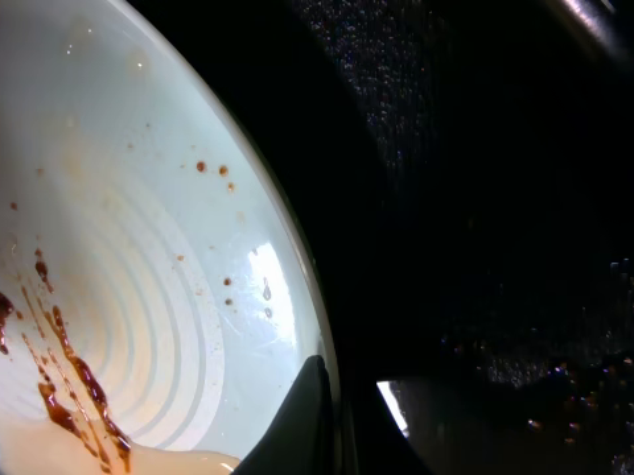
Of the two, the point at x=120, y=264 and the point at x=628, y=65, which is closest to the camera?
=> the point at x=628, y=65
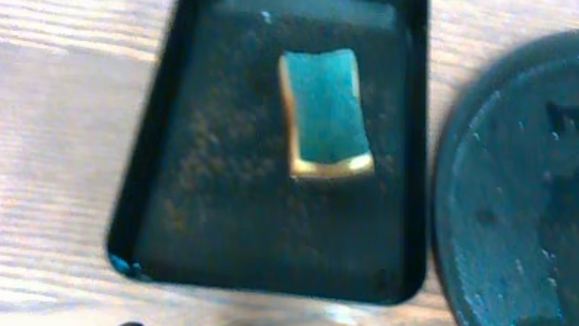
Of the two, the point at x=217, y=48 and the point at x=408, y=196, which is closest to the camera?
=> the point at x=408, y=196
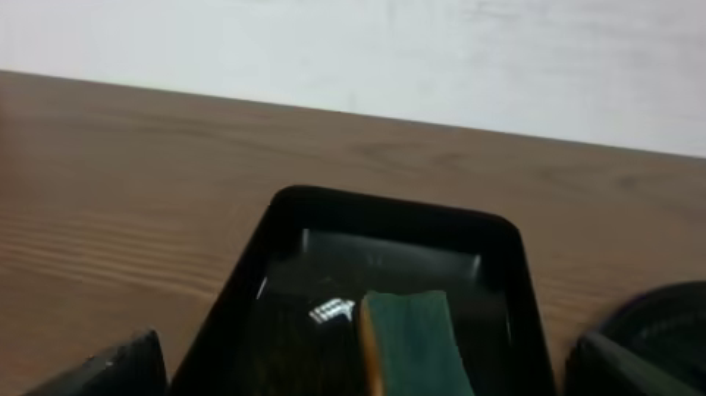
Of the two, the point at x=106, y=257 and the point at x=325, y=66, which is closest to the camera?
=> the point at x=106, y=257
